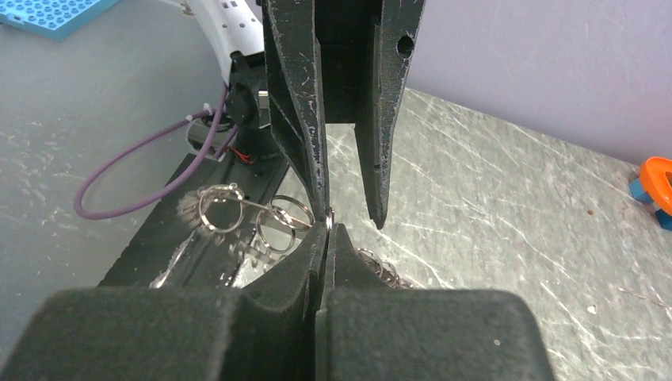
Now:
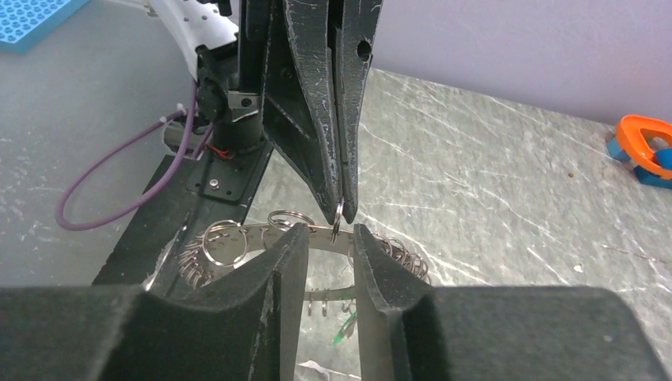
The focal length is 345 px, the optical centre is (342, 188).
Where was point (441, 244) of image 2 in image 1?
[453, 270]
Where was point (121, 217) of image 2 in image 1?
[139, 210]
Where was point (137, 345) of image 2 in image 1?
on the gripper
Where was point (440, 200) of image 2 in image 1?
[456, 225]
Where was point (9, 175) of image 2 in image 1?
[36, 159]
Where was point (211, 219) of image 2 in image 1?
[227, 222]
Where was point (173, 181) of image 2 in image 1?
[193, 180]
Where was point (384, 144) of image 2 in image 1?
[404, 162]
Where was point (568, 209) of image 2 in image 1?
[585, 247]
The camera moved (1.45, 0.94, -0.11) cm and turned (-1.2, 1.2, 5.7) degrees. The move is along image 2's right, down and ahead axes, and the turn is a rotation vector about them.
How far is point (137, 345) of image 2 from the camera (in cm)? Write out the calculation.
In image 1: it moves with the camera, so can't triangulate
Depth by eye ≈ 3.4 cm
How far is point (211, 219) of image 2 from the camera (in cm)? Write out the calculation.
In image 1: (227, 222)
Lens distortion: small
With the camera's turn undone = (227, 222) rotated by (1.2, -1.2, -5.7) degrees = (223, 227)
Shift in x = 223 − 211 = 12 px
Pixels from centre = 223 − 342 = -119 px
Depth = (focal length × move right − pixels from centre × move ahead) / shift = (345 × 1.45 − (-119) × (-0.11)) / 12 = (500.25 − 13.09) / 12 = 487.16 / 12 = 40.6 cm
